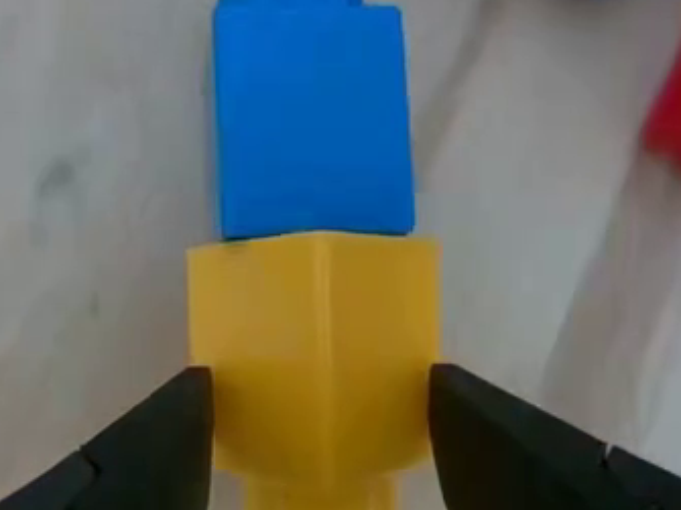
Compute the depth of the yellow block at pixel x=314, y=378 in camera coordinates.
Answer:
9.8 centimeters.
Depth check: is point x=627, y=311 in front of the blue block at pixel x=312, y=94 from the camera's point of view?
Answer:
Nope.
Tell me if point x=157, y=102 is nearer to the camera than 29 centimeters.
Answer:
Yep.
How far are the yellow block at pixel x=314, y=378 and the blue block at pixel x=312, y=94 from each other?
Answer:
4.5 centimeters.
